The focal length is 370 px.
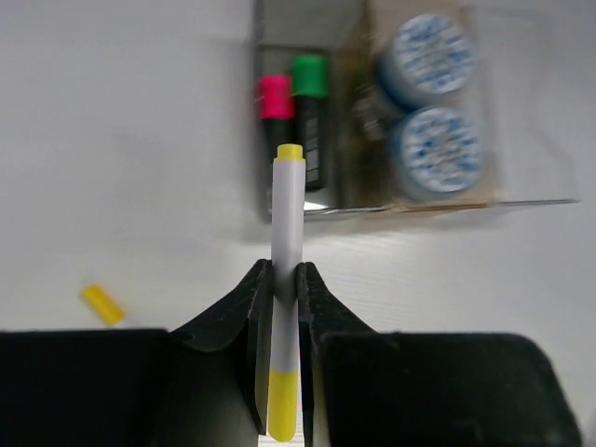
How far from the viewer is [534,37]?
0.378m

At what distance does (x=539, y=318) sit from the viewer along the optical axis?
0.335m

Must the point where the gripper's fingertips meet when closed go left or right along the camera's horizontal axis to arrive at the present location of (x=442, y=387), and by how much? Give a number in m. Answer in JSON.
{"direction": "right", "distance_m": 0.018}

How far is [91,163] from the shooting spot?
0.254 meters

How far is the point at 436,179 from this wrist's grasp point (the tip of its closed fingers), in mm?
140

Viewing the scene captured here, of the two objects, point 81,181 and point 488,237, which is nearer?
point 81,181

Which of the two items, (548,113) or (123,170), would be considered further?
(548,113)

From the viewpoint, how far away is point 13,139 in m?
0.243

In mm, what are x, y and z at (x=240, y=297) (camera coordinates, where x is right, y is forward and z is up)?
(-17, 103, -19)

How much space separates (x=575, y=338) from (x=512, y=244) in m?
0.109

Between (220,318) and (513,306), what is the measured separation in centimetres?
32.7

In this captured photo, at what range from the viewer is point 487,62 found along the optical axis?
0.358 metres

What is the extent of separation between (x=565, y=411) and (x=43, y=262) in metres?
0.283

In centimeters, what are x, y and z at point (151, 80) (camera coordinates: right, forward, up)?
(-11.2, 27.2, 11.2)

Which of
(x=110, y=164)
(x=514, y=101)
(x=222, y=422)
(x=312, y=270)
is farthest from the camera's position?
(x=514, y=101)

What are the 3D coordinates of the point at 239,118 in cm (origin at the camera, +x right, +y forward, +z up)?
(-4.8, 28.6, 8.7)

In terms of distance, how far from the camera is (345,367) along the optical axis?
0.033 metres

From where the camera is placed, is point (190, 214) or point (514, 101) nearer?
point (190, 214)

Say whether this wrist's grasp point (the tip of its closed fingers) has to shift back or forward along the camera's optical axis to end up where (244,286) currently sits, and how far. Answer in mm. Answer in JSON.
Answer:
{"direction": "back", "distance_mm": 36}

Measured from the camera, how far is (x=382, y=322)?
29.5 cm

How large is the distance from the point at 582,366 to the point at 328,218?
287 millimetres

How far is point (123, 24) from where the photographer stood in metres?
0.272

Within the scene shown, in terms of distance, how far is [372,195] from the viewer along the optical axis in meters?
0.260

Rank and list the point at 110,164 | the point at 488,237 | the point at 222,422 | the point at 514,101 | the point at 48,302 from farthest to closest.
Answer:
the point at 514,101 → the point at 488,237 → the point at 110,164 → the point at 48,302 → the point at 222,422

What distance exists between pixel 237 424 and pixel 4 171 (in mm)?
260

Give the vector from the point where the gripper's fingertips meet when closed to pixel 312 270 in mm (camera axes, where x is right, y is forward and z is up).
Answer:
(10, -19, 1)

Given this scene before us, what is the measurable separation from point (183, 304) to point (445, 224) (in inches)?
8.97
